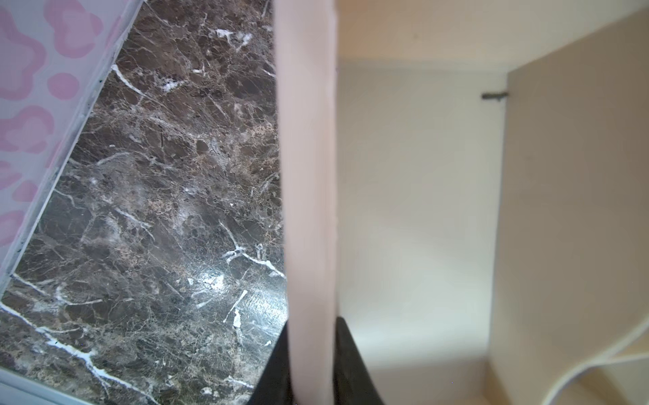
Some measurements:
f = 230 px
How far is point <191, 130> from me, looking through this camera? around 29.7 centimetres
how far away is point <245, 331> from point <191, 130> around 27.5 centimetres
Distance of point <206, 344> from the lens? around 33.2 centimetres
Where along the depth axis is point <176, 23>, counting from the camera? around 28.1 centimetres
